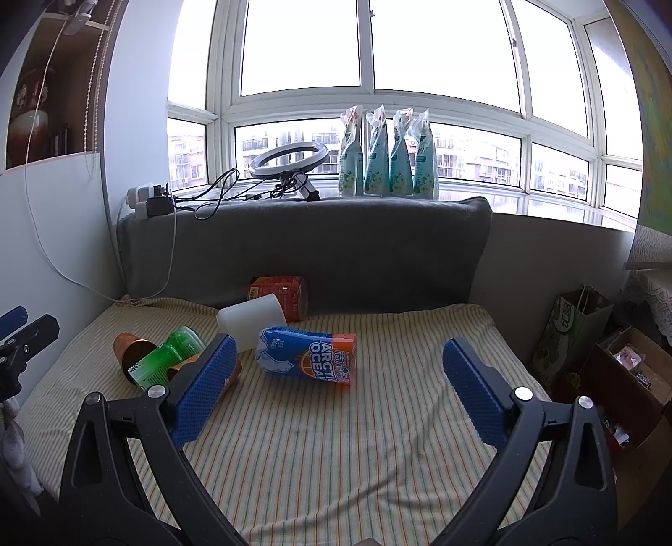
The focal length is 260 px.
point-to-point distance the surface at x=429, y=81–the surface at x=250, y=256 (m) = 1.206
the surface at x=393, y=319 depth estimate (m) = 0.423
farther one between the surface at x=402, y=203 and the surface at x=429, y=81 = surface at x=429, y=81
